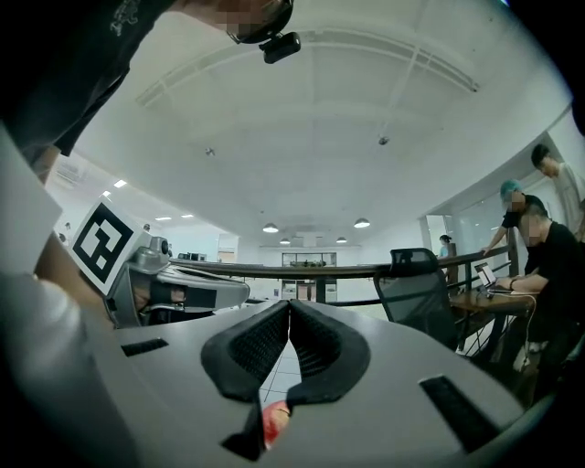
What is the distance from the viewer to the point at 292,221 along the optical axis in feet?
21.655

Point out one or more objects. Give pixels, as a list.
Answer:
- apple (273, 421)

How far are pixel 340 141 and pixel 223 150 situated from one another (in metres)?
2.649

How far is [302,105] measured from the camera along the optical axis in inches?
74.12

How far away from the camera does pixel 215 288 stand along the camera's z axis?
0.399 feet

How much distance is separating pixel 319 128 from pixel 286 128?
2.127 feet

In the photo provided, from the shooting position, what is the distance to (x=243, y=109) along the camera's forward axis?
190.0 centimetres

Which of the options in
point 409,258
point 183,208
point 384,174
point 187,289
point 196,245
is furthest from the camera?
point 196,245

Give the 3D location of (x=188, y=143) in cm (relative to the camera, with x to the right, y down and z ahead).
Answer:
(-230.7, -196.6, 238.1)

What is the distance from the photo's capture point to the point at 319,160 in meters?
3.178

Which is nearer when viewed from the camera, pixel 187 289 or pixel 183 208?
pixel 187 289

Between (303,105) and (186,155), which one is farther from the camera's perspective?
(186,155)

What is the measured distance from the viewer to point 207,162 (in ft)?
10.113

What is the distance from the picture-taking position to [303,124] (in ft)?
7.452

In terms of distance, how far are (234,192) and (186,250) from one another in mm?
3579

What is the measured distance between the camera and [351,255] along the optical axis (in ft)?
21.289

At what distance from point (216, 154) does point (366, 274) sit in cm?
373.5

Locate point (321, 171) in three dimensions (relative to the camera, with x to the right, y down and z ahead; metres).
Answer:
(0.817, -1.599, 3.540)
